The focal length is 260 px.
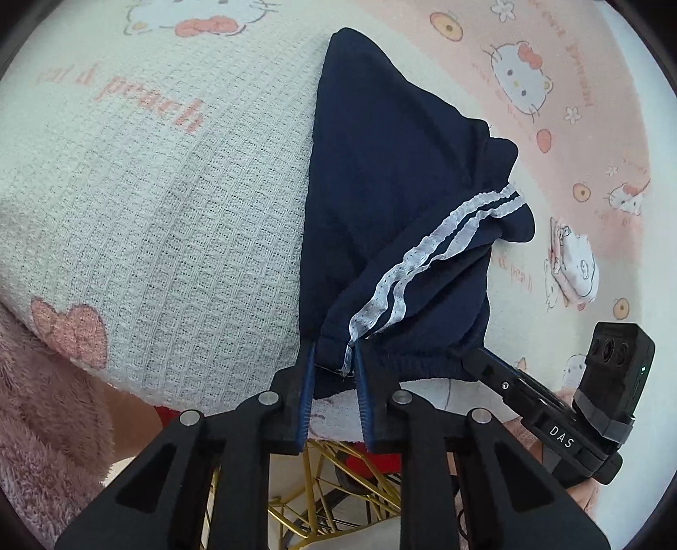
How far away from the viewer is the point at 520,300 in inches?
10.34

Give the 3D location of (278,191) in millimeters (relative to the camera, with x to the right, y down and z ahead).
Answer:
(-29, -47, 130)

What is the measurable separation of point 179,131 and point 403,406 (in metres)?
0.16

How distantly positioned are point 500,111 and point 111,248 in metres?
0.55

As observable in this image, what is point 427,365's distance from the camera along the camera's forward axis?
0.14m

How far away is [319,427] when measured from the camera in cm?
13.2

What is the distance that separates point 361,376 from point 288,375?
2.7cm

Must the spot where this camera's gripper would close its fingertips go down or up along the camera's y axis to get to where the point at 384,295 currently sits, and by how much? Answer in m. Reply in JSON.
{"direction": "up", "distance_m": 0.028}

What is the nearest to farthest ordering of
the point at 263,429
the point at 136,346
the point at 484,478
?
the point at 484,478 < the point at 263,429 < the point at 136,346

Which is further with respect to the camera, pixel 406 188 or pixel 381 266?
pixel 406 188

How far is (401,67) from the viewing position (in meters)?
0.20

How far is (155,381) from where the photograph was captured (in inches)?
3.78

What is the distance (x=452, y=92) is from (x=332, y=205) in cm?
26.9

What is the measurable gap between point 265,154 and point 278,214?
36mm

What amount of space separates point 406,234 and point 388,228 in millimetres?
13

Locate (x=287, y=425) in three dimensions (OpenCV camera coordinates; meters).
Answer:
(-0.013, 0.043, 0.069)

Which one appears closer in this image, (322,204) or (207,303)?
(207,303)

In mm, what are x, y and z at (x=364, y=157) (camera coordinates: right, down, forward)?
(20, -78, 151)

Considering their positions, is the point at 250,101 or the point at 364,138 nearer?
the point at 250,101

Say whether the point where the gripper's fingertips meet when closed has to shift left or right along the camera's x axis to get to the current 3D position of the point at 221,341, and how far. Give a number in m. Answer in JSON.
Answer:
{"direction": "left", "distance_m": 0.052}

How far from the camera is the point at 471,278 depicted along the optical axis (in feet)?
0.52

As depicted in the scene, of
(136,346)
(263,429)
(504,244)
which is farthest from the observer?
(504,244)

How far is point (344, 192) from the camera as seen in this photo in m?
0.14

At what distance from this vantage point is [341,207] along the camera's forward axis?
0.14 meters

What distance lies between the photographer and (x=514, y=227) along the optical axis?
0.610 ft

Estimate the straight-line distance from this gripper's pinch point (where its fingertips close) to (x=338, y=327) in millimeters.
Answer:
15

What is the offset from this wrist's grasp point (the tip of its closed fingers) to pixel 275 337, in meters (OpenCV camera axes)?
(-0.028, -0.007, -0.006)
